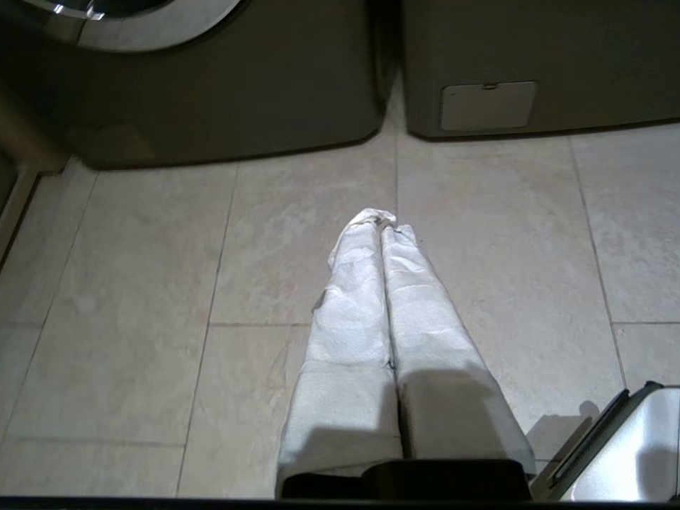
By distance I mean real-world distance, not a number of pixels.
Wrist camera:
The Euclidean distance from the spot at pixel 160,129 to the spot at pixel 208,314 measures 38.0 centimetres.
Taking the spot at pixel 599,390 as the reference, the spot at pixel 27,177 is farther away by 36.7 centimetres.
In camera coordinates, the spot at pixel 466,251 has a depth of 80.4 centimetres.
distance from the spot at pixel 599,390 to the spot at pixel 466,251 is roughly 29.6 centimetres
Relative to the camera, the spot at pixel 614,288 sits at a depth of 73.0 centimetres.
In the depth comparison of the spot at pixel 549,353 and the spot at pixel 160,129, the closer one is the spot at pixel 549,353.
